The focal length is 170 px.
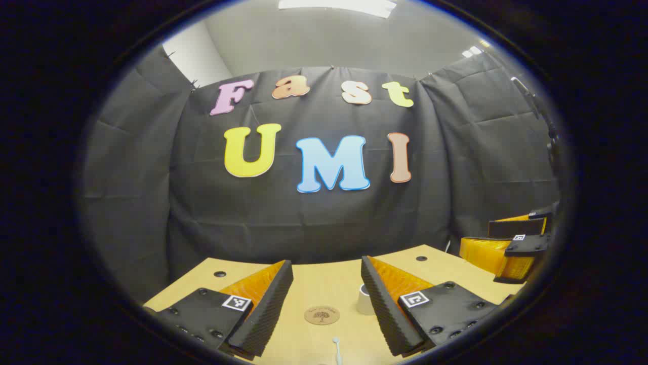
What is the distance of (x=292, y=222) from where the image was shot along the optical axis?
857mm

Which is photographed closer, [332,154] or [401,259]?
[401,259]

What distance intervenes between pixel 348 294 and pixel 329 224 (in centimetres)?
47.5

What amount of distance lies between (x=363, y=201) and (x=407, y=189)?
0.956 ft

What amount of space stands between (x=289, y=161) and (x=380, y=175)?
0.51 meters

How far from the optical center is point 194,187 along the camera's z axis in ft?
2.68

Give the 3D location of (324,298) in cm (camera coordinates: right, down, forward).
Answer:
(-0.1, 40.7, 41.2)

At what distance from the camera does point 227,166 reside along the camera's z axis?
82.9cm

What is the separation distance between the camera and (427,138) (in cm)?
85.2

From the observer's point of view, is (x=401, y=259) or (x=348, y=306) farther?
(x=401, y=259)

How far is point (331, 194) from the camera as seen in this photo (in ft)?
2.85

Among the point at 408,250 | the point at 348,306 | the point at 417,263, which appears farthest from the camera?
the point at 408,250

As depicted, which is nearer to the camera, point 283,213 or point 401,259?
point 401,259

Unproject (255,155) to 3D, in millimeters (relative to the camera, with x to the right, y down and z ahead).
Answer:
(-392, -213, 847)

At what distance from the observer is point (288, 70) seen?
867mm

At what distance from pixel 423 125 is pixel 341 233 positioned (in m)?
0.94

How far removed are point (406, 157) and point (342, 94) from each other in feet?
1.96

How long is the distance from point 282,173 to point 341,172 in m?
0.32

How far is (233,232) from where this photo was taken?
83.2 centimetres

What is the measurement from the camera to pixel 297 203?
862mm

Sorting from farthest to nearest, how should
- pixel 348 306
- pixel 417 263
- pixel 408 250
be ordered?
pixel 408 250 > pixel 417 263 > pixel 348 306

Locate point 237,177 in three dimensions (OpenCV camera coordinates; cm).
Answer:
(-50.6, -7.0, 84.3)

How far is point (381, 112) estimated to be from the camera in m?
0.88
